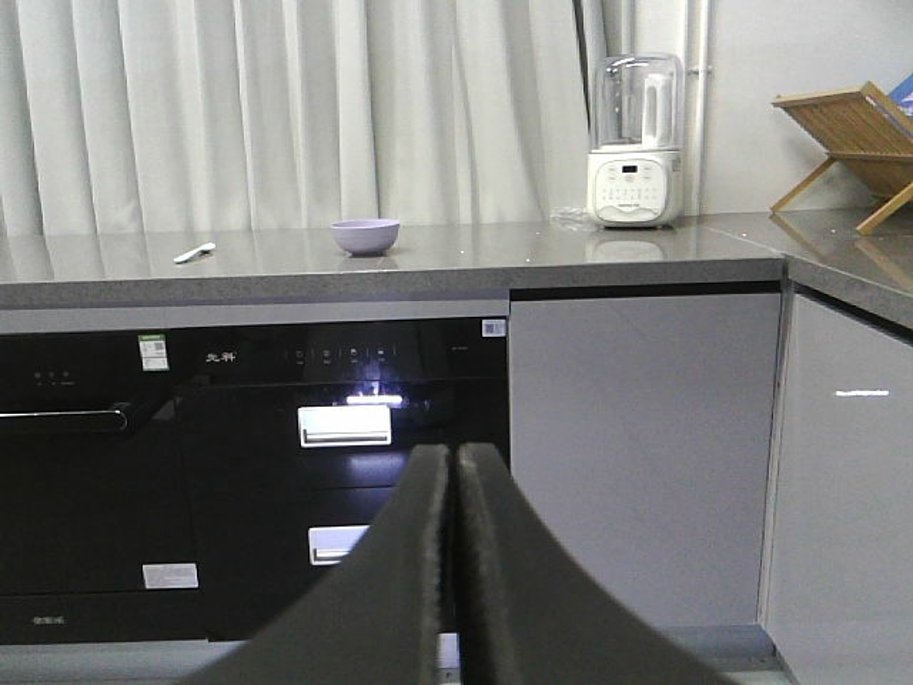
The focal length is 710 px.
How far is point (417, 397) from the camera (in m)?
1.255
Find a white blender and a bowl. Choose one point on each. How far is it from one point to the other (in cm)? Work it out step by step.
White blender: pixel (635, 132), depth ≈ 158.1 cm
Bowl: pixel (360, 236), depth ≈ 128.9 cm
Difference across the image ≈ 62.8 cm
Depth difference = 158.1 - 128.9 = 29.2 cm
Total distance = sqrt(difference across the image^2 + depth difference^2) = sqrt(62.8^2 + 29.2^2) = 69.3 cm
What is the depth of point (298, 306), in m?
1.208
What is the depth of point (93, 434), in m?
1.262
